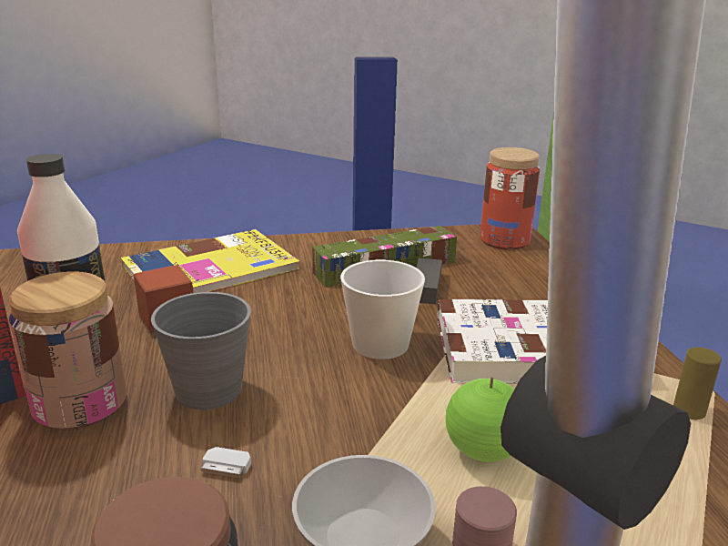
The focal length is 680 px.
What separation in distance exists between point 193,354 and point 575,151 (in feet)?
1.437

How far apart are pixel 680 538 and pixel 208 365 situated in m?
0.399

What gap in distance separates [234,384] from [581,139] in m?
0.473

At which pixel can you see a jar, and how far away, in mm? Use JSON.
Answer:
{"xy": [67, 348], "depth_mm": 565}

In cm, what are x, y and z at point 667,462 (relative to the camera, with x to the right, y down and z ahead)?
(13.5, 8.5, 30.5)

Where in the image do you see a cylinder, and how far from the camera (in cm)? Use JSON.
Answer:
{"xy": [697, 381], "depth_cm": 61.4}

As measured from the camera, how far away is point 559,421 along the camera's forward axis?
0.984 feet

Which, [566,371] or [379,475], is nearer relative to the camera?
[566,371]

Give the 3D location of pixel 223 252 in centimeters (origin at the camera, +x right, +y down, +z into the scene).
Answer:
(-19.1, -2.8, 92.9)

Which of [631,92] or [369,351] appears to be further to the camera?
[369,351]

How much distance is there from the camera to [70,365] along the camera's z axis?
0.572 meters

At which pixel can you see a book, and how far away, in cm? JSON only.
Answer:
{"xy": [218, 260], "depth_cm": 90.4}

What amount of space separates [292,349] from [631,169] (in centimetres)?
54.2

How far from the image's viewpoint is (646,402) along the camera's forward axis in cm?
28.8

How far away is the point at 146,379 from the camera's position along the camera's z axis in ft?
2.211

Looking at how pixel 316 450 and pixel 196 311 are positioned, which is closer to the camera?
pixel 316 450

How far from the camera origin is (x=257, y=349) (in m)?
0.728

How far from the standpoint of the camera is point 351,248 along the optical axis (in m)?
0.879

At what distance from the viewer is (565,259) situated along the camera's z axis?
0.258 metres

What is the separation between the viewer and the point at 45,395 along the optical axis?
58.2 centimetres
